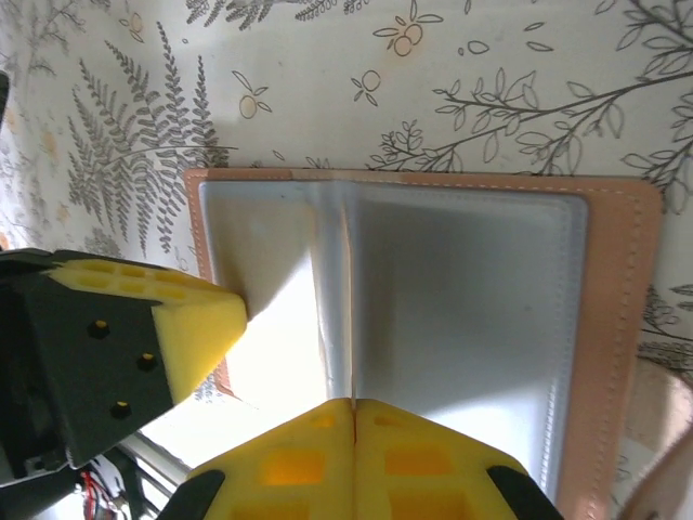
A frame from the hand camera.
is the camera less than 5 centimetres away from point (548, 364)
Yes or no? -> No
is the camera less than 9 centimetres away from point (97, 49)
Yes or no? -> No
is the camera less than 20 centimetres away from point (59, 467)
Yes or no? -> Yes
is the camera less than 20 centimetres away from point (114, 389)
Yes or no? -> Yes
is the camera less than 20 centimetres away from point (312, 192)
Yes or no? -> Yes
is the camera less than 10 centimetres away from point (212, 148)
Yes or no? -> No
